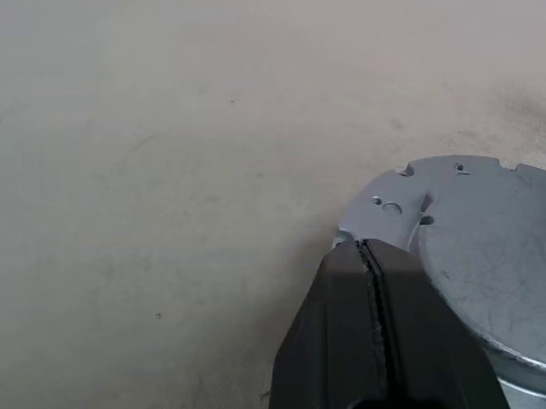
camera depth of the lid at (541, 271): 95 millimeters
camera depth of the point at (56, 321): 124 millimeters
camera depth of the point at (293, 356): 61 millimeters
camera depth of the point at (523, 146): 186 millimeters
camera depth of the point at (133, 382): 112 millimeters
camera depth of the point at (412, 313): 67 millimeters
